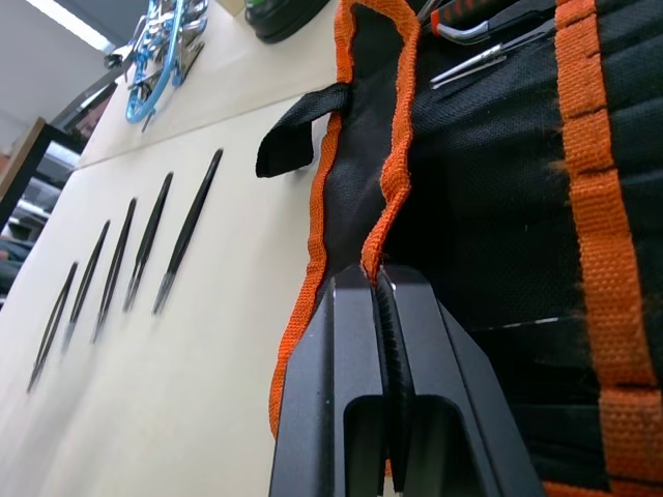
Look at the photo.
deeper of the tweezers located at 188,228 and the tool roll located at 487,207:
the tweezers
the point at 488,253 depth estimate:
0.100 m
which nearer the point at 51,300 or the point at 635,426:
the point at 635,426
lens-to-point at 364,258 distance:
0.106 m
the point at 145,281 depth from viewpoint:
0.271 m
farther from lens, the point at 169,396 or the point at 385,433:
the point at 169,396
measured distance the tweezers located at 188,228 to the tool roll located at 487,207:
0.199 m
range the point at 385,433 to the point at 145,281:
0.248 m
